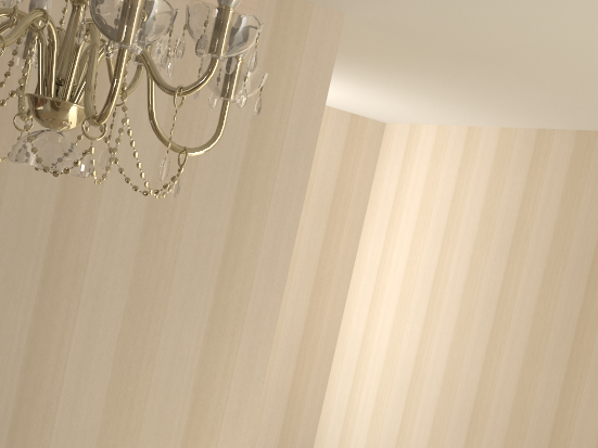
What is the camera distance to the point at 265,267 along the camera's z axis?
3.58 meters

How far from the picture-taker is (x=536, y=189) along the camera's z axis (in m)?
5.29

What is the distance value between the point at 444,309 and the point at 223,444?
8.24 ft

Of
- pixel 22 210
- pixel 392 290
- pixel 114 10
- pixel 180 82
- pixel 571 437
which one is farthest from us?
pixel 392 290

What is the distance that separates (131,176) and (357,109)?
3.22 m

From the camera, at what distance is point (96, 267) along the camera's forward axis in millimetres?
3279

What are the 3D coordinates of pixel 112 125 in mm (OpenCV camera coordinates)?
(-277, -146, 1446)

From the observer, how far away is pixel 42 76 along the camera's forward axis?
4.18 ft

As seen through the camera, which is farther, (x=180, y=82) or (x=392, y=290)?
(x=392, y=290)

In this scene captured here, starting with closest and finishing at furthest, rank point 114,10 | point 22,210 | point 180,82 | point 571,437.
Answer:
point 114,10
point 22,210
point 180,82
point 571,437

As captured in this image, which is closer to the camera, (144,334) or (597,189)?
(144,334)

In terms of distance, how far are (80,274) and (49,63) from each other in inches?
81.9

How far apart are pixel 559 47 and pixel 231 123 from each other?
46.4 inches

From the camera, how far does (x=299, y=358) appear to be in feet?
21.7

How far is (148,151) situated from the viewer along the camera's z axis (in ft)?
10.9

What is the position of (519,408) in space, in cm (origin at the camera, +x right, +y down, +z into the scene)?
(118, 99, 507)

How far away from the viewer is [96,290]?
3.29 metres

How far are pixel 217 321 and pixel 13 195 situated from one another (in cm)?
86

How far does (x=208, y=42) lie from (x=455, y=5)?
2088 millimetres

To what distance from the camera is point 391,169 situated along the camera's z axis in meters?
6.58

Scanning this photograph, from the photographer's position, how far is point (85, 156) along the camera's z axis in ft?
3.70

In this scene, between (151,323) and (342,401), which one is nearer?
(151,323)

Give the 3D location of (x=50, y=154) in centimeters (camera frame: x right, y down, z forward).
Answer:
(-32, -9, 125)
